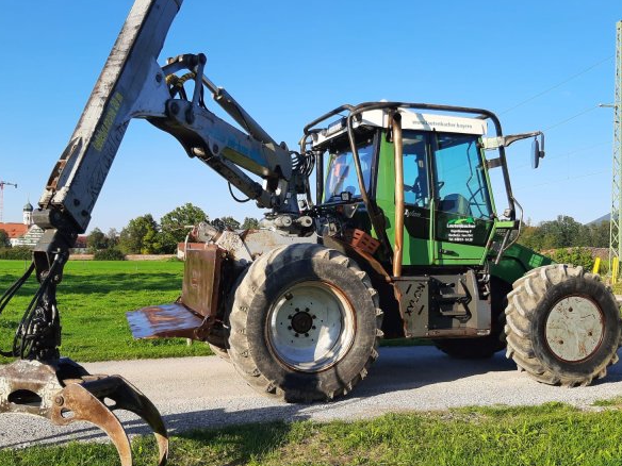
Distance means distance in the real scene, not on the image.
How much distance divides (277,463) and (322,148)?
566 centimetres

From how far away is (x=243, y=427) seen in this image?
562 centimetres

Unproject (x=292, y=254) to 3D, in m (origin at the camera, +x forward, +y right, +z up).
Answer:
(7.13, -0.20, -0.23)

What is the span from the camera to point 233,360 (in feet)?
22.6

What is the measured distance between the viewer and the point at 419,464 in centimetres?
465

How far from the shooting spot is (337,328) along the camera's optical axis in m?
7.45

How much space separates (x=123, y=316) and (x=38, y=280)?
1295cm

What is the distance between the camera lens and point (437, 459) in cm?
473

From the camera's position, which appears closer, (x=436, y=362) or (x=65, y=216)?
(x=65, y=216)

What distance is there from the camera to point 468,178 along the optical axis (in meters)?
8.85

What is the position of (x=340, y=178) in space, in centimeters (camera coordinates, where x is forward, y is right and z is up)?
(915, 40, 75)

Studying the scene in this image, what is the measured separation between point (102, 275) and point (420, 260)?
1572 inches

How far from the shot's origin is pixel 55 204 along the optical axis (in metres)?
4.78

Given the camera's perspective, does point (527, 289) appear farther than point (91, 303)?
No

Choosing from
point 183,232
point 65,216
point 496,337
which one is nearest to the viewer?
point 65,216

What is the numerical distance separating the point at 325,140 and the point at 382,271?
219cm

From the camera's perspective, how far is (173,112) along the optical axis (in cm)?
665

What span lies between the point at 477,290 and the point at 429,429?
10.6ft

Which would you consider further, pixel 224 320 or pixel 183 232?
pixel 183 232

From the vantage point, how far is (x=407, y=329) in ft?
26.3

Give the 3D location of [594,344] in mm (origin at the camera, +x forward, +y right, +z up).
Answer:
(8435, 3563, -1400)

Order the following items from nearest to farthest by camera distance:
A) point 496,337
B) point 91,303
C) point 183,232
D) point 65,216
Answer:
point 65,216 < point 496,337 < point 183,232 < point 91,303

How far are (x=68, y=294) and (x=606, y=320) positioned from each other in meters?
21.7
